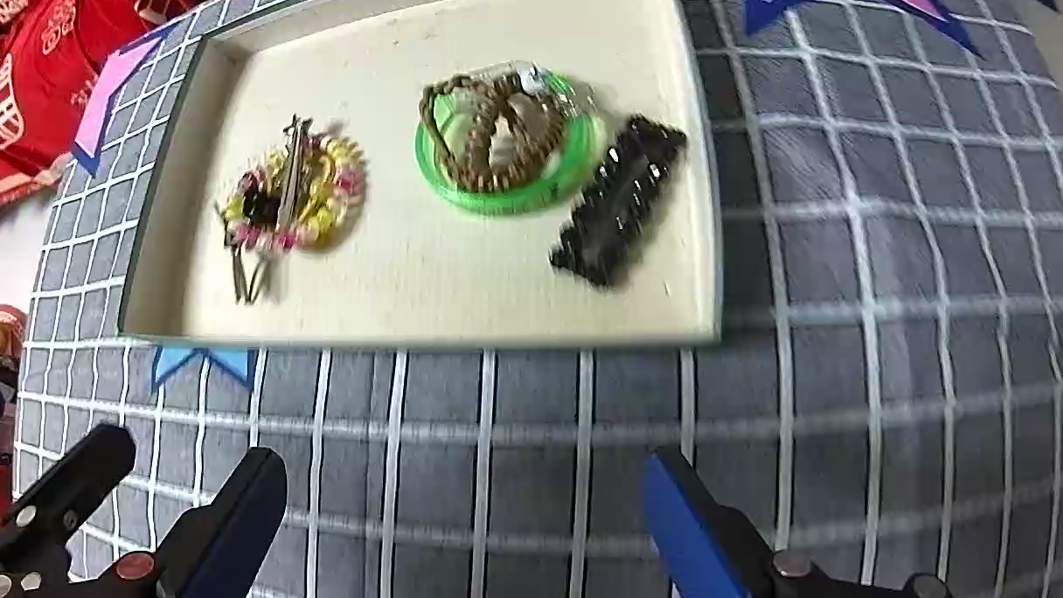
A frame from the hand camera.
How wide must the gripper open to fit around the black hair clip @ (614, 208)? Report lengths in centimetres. 2.8 cm
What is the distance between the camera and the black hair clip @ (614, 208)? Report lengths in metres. 0.205 m
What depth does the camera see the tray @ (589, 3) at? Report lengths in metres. 0.241 m
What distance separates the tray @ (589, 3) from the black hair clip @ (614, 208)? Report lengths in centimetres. 12.5 cm
